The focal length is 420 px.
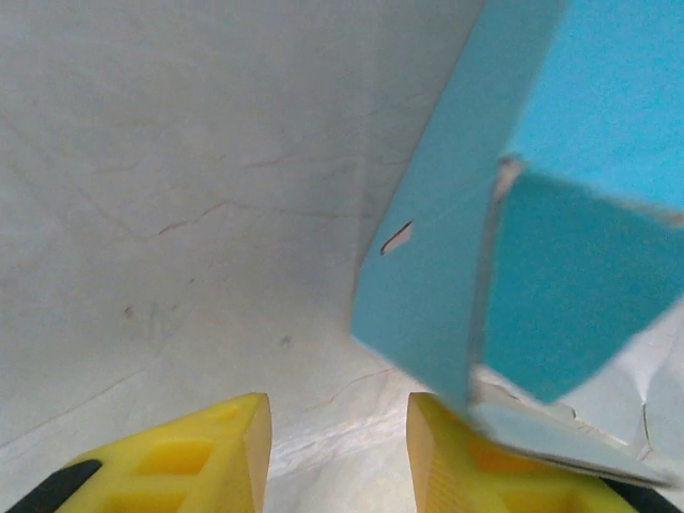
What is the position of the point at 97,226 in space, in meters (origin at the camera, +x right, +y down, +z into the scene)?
(-0.088, -0.012, 0.154)

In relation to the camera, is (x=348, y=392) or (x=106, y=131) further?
(x=348, y=392)

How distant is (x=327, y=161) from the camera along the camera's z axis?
176 mm

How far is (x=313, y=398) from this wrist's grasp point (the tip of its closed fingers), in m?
0.085

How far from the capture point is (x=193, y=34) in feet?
0.536

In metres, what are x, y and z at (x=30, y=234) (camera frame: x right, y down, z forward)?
(-0.110, -0.008, 0.149)

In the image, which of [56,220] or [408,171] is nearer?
[56,220]

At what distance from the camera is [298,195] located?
0.568 feet

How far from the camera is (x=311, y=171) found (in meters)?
0.174

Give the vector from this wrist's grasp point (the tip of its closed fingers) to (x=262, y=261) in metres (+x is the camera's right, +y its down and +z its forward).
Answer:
(-0.030, -0.034, 0.076)

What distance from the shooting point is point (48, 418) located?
0.150m

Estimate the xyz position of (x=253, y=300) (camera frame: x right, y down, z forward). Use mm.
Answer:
(-33, 17, 168)

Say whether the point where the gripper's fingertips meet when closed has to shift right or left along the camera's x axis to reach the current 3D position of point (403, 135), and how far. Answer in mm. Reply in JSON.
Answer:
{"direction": "right", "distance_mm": 29}

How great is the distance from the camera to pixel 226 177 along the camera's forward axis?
0.545 feet

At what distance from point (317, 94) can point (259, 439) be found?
141 millimetres

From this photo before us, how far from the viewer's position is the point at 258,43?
0.170 meters

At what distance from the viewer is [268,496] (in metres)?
0.168

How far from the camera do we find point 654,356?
218mm

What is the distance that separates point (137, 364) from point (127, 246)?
45mm

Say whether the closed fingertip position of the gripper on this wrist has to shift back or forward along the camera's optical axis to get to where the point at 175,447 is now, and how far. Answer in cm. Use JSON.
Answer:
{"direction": "back", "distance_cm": 2.2}

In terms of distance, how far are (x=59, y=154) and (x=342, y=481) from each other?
170mm

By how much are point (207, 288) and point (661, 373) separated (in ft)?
0.767

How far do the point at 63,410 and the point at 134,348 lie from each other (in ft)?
0.105

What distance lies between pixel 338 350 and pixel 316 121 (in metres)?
0.096

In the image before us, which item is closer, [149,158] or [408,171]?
[149,158]
